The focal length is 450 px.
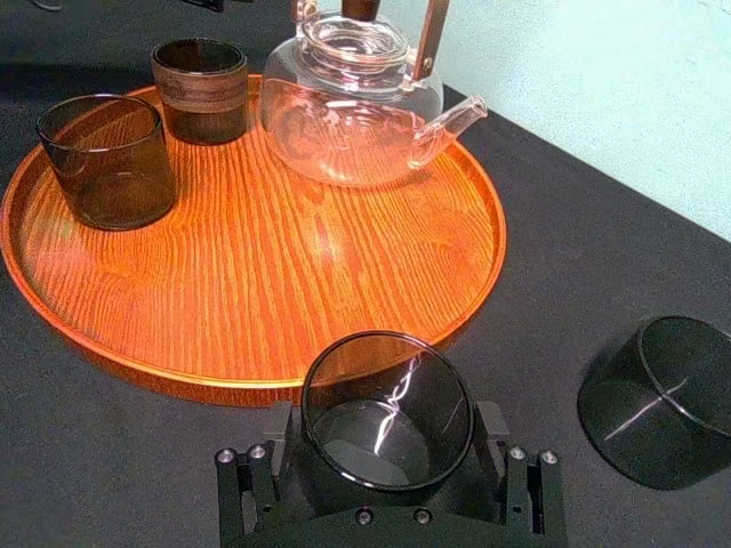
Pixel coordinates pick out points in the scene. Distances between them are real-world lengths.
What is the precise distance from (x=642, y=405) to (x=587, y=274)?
14.0 centimetres

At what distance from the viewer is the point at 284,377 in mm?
228

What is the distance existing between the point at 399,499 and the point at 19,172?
0.312 metres

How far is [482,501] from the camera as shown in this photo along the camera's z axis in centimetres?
20.0

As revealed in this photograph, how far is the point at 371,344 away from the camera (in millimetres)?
189

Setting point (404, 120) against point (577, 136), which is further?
point (577, 136)

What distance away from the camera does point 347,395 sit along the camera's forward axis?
0.204 m

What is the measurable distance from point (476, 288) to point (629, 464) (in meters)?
0.126

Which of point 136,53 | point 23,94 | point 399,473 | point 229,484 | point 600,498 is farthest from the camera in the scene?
point 136,53

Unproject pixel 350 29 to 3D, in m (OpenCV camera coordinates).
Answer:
(-0.012, -0.173, 0.306)

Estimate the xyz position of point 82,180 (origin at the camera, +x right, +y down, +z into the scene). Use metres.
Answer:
(-0.163, -0.057, 0.255)

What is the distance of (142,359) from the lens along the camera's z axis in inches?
8.84

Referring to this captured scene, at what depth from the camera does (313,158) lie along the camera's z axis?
0.326 meters

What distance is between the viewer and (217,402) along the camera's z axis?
21.4cm

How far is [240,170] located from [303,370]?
7.32 inches

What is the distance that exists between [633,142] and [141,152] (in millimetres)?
404

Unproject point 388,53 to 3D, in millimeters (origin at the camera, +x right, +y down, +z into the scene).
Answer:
(14, -154, 302)

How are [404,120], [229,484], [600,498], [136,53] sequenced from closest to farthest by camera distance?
[229,484]
[600,498]
[404,120]
[136,53]

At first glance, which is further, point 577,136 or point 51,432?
point 577,136

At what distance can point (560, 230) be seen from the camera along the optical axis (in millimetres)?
354

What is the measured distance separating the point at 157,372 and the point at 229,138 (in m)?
0.228

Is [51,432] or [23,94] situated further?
[23,94]

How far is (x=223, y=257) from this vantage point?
0.281 m
